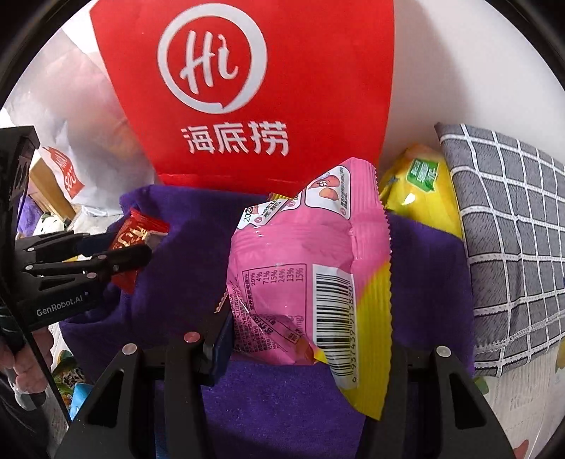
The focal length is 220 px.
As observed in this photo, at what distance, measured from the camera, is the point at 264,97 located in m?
0.114

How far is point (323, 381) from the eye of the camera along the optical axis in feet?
0.403

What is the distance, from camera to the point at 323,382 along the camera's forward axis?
0.123 m

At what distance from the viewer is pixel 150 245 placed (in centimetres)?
16.0

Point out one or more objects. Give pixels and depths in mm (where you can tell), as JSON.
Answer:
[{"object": "yellow snack bag", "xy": [420, 190], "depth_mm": 157}, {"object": "grey checked cushion", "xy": [512, 240]}]

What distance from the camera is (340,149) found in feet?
0.440

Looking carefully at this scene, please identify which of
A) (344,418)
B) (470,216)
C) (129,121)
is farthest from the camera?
(129,121)

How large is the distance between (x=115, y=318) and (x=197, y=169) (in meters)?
0.170

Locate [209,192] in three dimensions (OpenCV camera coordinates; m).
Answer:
(-0.074, -0.046, 0.196)

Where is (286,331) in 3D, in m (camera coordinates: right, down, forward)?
(0.000, 0.036, 0.082)

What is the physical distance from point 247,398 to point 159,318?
0.332 ft

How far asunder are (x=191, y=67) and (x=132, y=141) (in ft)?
0.499

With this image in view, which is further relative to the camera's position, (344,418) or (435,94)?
(435,94)

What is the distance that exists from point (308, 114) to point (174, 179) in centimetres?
16.2

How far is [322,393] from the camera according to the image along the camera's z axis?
0.387 feet

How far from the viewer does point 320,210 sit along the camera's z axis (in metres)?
0.082

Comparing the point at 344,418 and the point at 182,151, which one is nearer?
the point at 344,418

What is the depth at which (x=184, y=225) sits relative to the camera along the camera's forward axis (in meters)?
0.213
